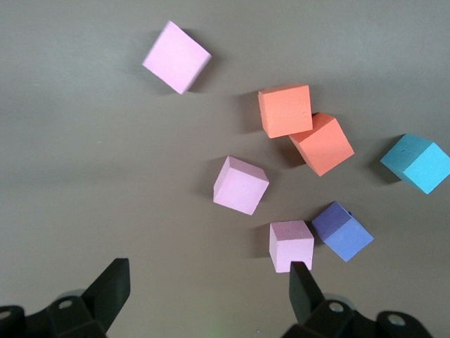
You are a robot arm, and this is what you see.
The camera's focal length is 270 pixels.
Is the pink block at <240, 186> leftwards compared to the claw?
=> No.
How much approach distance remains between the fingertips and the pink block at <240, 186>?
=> 23.6 cm or so.
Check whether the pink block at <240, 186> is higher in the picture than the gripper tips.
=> Yes.
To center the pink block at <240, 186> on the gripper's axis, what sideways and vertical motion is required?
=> You'd move 3.0 cm to the right and 2.1 cm up.
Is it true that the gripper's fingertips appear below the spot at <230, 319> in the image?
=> No.
